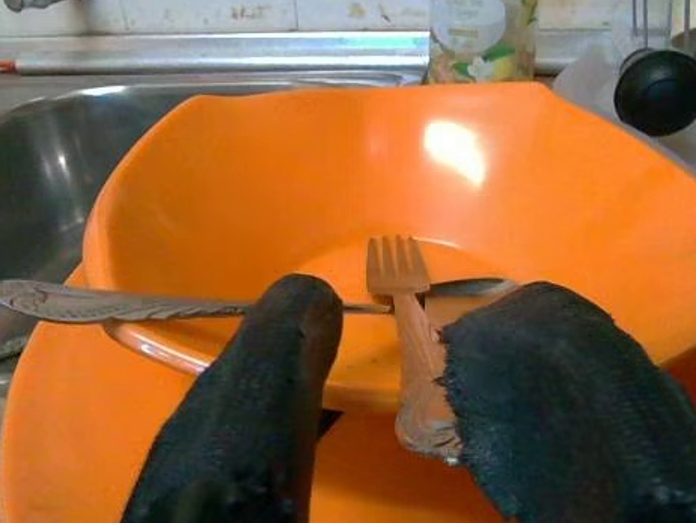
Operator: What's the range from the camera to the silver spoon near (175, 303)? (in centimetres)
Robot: 13.7cm
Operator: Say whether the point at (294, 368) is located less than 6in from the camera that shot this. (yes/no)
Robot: yes
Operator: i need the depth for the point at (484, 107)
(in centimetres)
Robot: 25.8cm
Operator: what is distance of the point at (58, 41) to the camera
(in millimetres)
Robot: 649mm
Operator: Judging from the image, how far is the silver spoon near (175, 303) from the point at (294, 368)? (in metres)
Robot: 0.068m
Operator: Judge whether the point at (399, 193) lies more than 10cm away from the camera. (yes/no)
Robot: yes
